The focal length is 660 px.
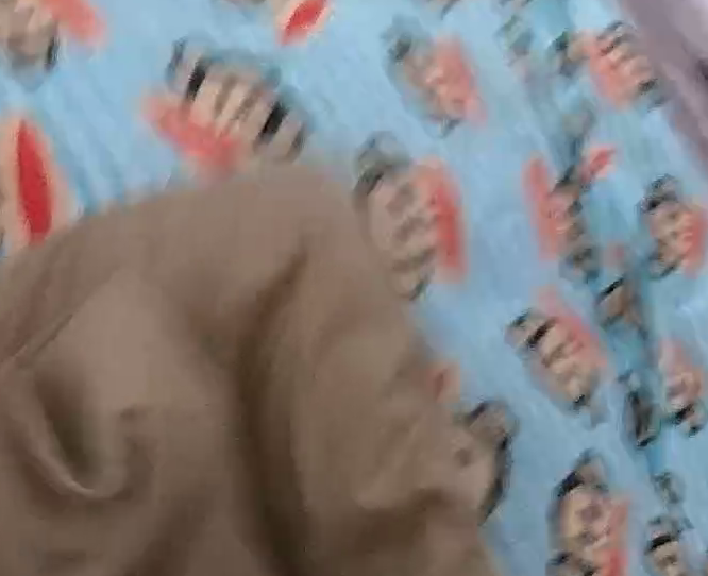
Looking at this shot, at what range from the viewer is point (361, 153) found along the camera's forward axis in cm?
35.4

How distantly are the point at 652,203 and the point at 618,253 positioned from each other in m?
0.081

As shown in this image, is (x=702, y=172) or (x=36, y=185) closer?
(x=36, y=185)

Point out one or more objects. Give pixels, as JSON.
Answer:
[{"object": "padded tan quilted jacket", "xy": [71, 531]}]

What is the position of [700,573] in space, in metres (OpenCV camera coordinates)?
(0.257, 0.192, 0.398)

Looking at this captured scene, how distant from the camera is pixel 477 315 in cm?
36.1

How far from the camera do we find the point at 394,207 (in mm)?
353

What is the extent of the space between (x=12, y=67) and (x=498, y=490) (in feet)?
1.014

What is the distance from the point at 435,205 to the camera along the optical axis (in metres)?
0.372

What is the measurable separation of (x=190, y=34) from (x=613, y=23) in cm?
43.2

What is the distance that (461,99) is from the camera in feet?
1.396

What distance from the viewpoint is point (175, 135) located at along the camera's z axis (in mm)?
283

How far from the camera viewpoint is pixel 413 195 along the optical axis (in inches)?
14.36

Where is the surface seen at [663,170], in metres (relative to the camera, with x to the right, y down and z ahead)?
(0.269, -0.115, 0.530)

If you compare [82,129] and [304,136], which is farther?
[304,136]

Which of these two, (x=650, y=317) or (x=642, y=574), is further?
(x=650, y=317)

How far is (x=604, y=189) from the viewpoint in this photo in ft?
1.579

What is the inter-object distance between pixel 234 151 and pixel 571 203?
259 mm
